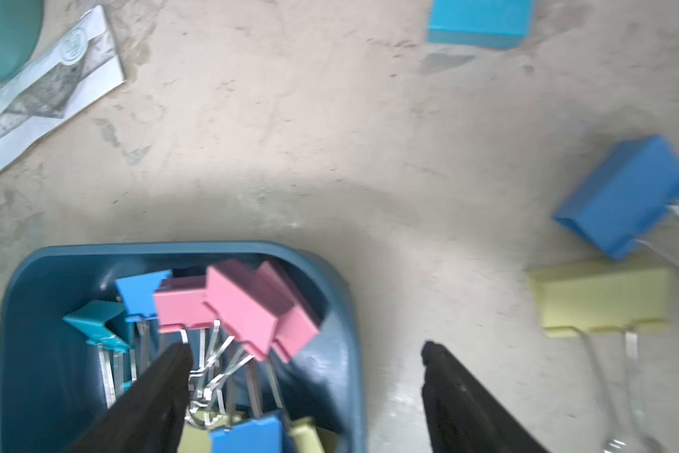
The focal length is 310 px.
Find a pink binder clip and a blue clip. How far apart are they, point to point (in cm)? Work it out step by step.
Pink binder clip: at (250, 305), depth: about 18.0 cm
Blue clip: at (618, 204), depth: about 15.4 cm
Gap in the image plane: about 19.3 cm
Depth gap = 18.0 - 15.4 = 2.6 cm
Distance = sqrt(gap in the image plane^2 + depth gap^2) = sqrt(19.3^2 + 2.6^2) = 19.5 cm
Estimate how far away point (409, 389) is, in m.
0.193
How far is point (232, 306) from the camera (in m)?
0.187
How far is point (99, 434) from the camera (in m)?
0.062
